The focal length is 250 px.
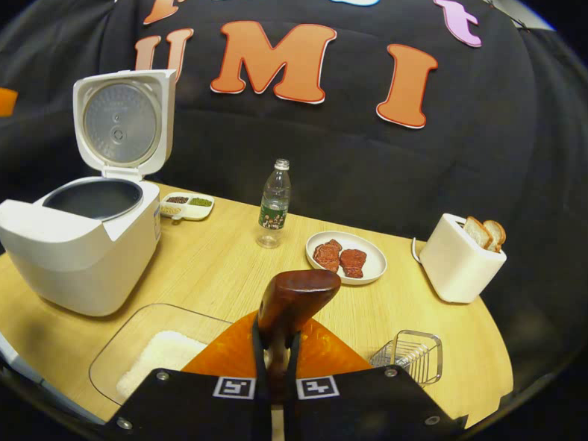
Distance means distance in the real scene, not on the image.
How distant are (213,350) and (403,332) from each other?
0.259 m

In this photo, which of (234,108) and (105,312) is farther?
(234,108)

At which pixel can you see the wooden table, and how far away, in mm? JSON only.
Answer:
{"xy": [211, 269], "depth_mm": 453}

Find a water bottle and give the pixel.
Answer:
(274, 202)

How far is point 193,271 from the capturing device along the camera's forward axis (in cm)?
43.6

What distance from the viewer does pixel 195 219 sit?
0.625m

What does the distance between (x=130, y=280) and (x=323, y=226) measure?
0.560 m

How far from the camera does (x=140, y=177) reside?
0.410 metres

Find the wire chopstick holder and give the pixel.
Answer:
(411, 355)

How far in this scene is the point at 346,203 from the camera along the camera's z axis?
2.525ft

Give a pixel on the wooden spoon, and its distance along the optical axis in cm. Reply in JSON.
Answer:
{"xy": [295, 295], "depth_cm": 9.0}

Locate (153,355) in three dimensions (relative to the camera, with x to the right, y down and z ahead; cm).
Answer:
(-17.4, 20.3, 22.2)

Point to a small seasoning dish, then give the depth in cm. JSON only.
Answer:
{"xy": [187, 206], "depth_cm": 66.6}

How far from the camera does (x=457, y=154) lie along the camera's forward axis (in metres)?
0.628

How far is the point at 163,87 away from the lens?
0.950 ft

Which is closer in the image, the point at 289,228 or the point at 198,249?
the point at 198,249

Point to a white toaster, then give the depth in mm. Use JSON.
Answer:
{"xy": [457, 258], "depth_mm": 436}

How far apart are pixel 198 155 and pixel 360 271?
65.5 centimetres

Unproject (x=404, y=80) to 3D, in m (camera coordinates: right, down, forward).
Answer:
(0.341, -0.458, 0.544)

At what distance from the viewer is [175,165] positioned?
779 millimetres

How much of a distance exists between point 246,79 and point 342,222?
612 millimetres

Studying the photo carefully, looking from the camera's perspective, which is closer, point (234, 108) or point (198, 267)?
point (198, 267)

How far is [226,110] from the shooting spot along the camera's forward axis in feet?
2.154
